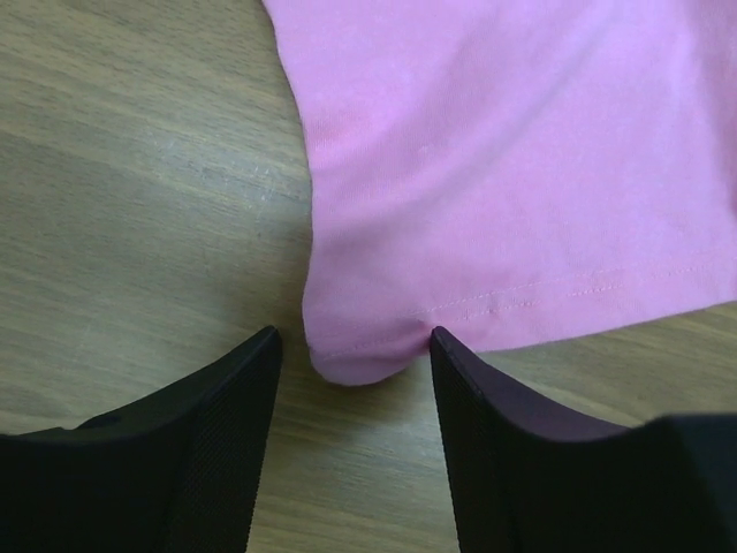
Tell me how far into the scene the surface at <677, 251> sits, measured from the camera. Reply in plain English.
Around 6.8 inches.
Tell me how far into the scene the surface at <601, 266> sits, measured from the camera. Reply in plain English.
Around 6.6 inches.
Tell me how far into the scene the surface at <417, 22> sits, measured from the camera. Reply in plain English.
Around 5.7 inches.
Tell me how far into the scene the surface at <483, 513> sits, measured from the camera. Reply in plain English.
Around 3.3 inches.
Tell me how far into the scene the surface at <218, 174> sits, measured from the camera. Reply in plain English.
Around 5.7 inches.
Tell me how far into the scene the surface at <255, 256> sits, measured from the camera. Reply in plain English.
Around 5.9 inches.
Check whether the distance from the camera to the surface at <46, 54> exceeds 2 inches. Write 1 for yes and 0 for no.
1
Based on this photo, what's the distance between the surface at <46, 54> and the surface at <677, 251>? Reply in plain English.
Around 8.9 inches.
